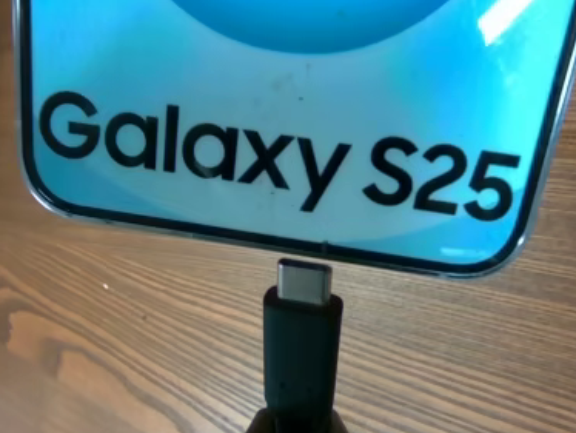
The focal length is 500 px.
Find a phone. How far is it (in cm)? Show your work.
Location: (311, 113)
Edges: (20, 124), (559, 124)
Size in pixels = 559 - 20 = 539 px
Actual size ≈ 6.9 cm
Distance from the camera = focal length · actual size / size in pixels = 500 · 6.9 / 539 = 6.4 cm
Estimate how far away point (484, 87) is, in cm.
6.0
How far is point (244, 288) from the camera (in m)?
0.386
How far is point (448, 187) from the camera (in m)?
0.064
